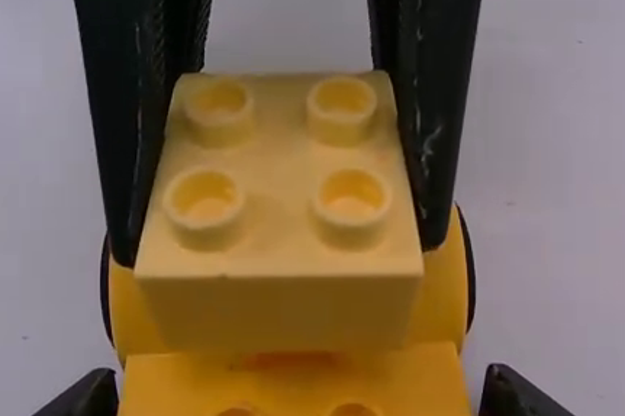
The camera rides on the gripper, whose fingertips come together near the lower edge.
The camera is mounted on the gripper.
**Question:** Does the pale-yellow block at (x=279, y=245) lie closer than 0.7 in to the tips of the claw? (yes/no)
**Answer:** no

